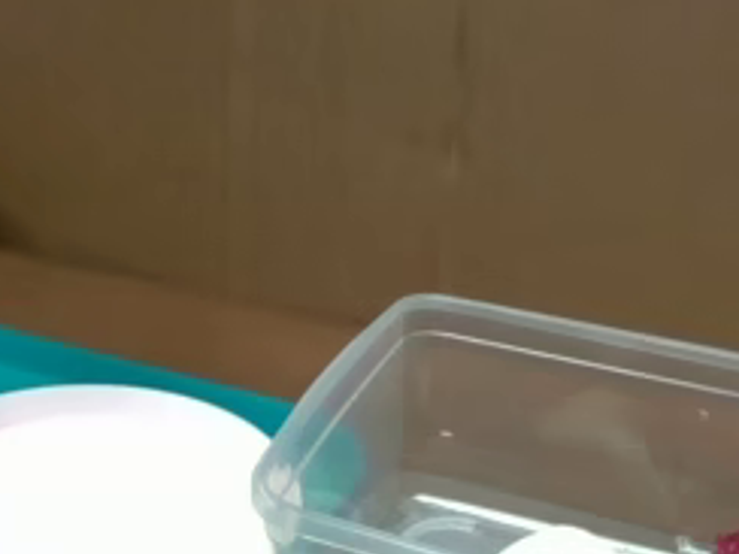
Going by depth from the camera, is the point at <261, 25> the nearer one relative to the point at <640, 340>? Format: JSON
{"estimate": false}

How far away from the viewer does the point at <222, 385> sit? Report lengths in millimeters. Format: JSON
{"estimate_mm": 526}

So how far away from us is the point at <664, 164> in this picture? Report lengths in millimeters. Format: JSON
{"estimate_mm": 571}

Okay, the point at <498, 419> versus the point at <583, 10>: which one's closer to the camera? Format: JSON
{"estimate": "point at <498, 419>"}

